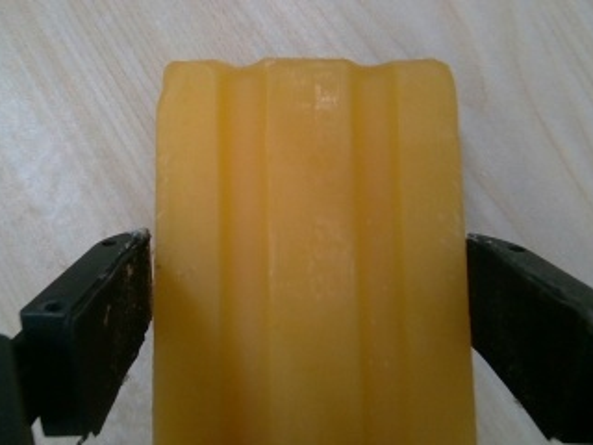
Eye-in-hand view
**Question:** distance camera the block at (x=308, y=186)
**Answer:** About 7.7 cm.

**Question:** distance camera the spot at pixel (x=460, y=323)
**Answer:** About 8.0 cm.

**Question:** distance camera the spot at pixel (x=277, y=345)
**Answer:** About 7.4 cm.

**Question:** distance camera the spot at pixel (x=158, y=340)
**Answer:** About 7.6 cm.

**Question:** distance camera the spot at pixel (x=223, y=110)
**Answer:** About 7.8 cm.

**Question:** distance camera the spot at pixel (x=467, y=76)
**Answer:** About 13.3 cm.

